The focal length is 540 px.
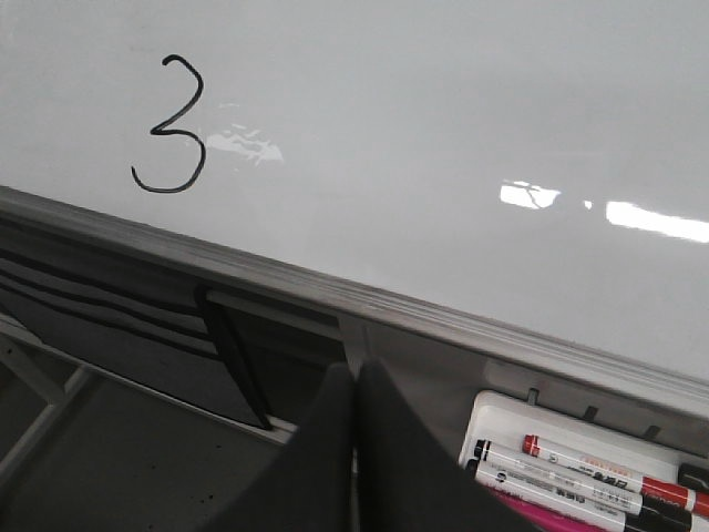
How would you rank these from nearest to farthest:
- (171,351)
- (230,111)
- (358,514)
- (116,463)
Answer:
1. (358,514)
2. (230,111)
3. (171,351)
4. (116,463)

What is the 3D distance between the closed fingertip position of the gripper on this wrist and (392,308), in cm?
19.5

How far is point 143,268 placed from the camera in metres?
0.480

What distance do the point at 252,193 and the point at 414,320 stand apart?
0.128 metres

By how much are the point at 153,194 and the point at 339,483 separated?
331mm

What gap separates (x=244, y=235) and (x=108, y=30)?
0.530 ft

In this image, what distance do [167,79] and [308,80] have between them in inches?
3.90

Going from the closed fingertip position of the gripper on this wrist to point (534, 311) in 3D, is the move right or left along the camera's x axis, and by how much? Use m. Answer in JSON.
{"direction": "right", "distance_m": 0.092}

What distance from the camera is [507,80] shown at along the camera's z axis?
27.1 centimetres

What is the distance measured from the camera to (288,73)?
314 mm

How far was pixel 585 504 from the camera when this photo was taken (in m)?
0.360

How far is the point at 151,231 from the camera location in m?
0.370

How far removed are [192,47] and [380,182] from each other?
146 mm

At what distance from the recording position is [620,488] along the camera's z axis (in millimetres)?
371

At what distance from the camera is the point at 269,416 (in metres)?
0.673

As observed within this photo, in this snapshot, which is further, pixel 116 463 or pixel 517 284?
pixel 116 463

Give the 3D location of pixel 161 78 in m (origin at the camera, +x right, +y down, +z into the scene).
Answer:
(-0.126, -0.112, 0.347)

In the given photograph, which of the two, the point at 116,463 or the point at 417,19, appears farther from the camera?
the point at 116,463

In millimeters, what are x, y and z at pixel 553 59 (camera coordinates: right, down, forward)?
(93, -94, 262)

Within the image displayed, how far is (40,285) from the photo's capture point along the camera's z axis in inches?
23.87

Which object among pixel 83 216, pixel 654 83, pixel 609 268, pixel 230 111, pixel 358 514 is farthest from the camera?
pixel 83 216

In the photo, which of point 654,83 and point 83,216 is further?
point 83,216

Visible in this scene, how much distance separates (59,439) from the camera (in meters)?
1.192

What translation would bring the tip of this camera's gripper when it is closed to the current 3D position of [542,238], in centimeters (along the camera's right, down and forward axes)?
(9.3, -4.0, 16.1)

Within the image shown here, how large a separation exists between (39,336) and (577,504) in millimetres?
749

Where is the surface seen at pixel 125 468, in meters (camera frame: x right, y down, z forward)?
(-0.486, 0.445, 1.140)

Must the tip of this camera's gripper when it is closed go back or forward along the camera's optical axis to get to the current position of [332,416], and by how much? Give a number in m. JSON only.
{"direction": "back", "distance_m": 0.028}
